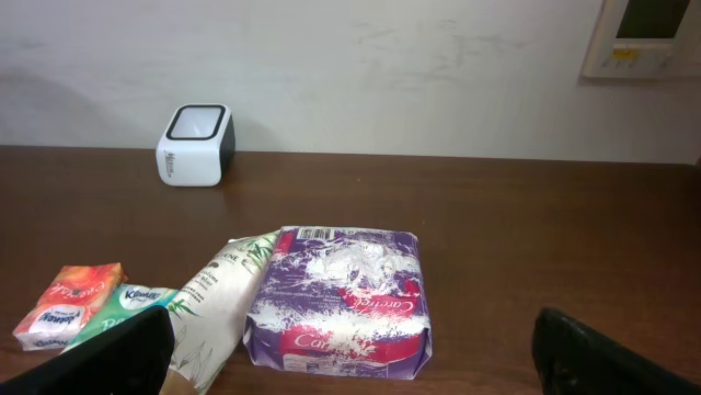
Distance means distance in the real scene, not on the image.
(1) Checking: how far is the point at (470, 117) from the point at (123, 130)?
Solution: 610 mm
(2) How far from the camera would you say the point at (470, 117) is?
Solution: 591 mm
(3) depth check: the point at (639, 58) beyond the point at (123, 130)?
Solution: no
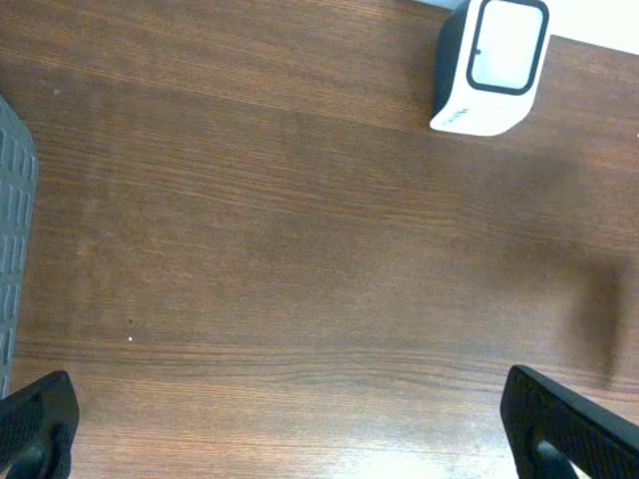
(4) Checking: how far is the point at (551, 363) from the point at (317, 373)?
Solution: 275 mm
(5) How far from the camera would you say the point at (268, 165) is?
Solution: 438 mm
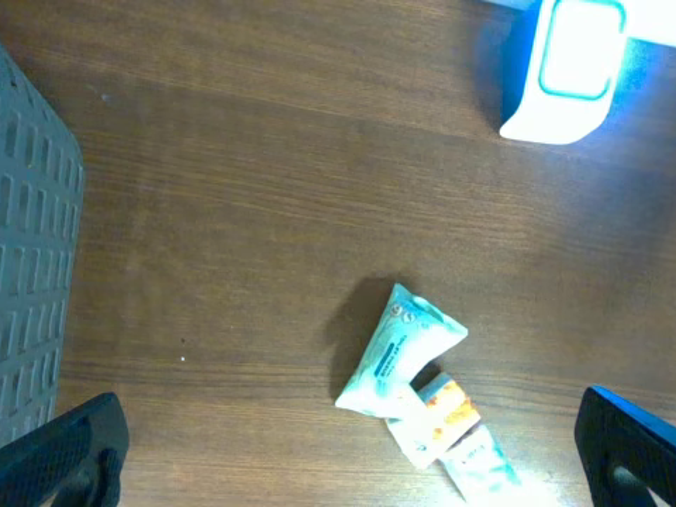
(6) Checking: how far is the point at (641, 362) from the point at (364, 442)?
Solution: 315 mm
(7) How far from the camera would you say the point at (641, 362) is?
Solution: 480 mm
